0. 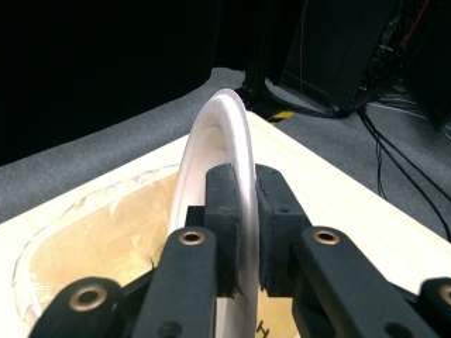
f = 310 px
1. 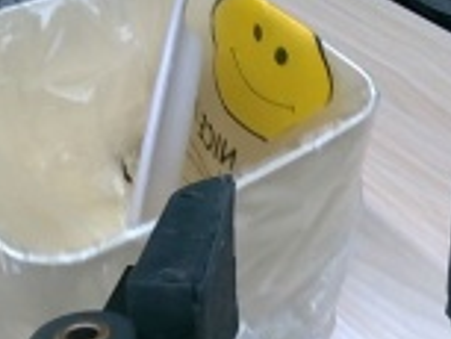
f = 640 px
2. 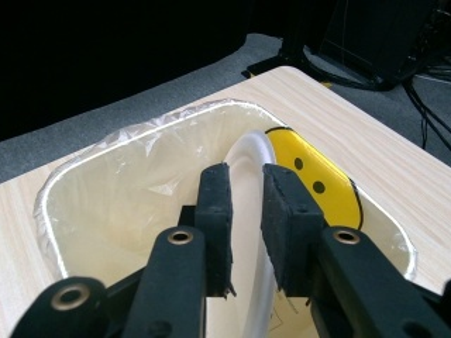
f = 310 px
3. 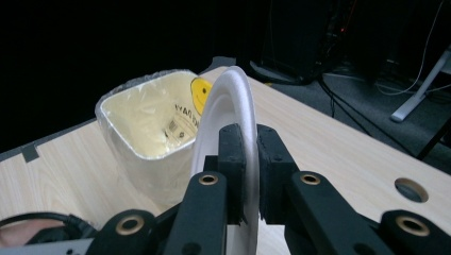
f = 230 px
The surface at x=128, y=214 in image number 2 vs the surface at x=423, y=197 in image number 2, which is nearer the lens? the surface at x=128, y=214 in image number 2
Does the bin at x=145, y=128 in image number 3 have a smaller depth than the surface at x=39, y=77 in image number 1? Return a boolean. false
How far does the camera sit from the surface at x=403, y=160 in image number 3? 44 cm
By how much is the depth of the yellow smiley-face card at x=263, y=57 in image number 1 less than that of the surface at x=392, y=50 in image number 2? 113 cm
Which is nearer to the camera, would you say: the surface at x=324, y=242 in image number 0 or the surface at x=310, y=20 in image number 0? the surface at x=324, y=242 in image number 0
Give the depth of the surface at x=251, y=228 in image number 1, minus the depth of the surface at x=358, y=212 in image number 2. 5 cm
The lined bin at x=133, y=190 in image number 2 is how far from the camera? 22 cm
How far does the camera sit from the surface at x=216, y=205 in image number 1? 9 cm
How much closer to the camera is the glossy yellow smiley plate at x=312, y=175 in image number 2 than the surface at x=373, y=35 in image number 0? 119 cm
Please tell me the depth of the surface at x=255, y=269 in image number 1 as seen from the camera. 25 cm
